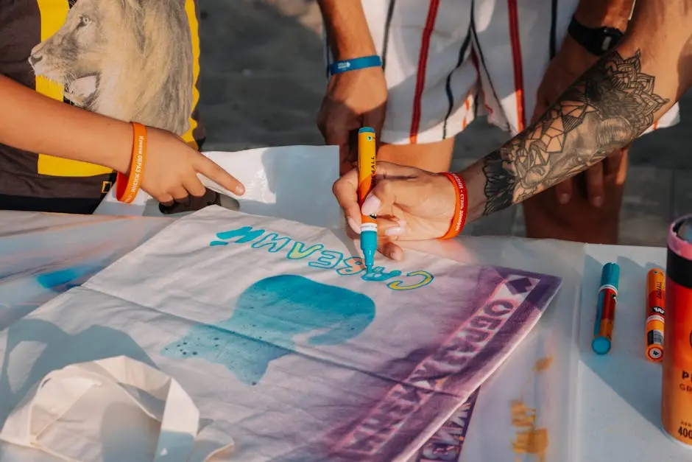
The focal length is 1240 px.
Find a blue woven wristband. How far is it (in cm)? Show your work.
Location: (355, 64)
Edge pixels: (328, 68), (381, 60)
Size in pixels = √((381 − 328)² + (68 − 60)²) = 54 px
True size ≈ 6.3 cm
Depth = focal length × true size / size in pixels = 1240 × 6.3 / 54 = 144.7 cm
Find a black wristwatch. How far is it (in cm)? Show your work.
Location: (595, 37)
Edge pixels: (567, 31), (618, 41)
Size in pixels = √((618 − 567)² + (41 − 31)²) = 52 px
True size ≈ 5.9 cm
Depth = focal length × true size / size in pixels = 1240 × 5.9 / 52 = 140.7 cm
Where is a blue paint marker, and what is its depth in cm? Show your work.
Location: (365, 190)
Edge pixels: (365, 127), (368, 271)
Size in pixels = √((368 − 365)² + (271 − 127)²) = 144 px
True size ≈ 13.4 cm
Depth = focal length × true size / size in pixels = 1240 × 13.4 / 144 = 115.4 cm
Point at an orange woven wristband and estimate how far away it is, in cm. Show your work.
Location: (135, 167)
Edge pixels: (125, 203), (143, 125)
Size in pixels = √((143 − 125)² + (203 − 125)²) = 80 px
True size ≈ 8.1 cm
Depth = focal length × true size / size in pixels = 1240 × 8.1 / 80 = 125.5 cm
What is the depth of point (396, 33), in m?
1.483
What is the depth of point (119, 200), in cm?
128.1
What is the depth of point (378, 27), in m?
1.482
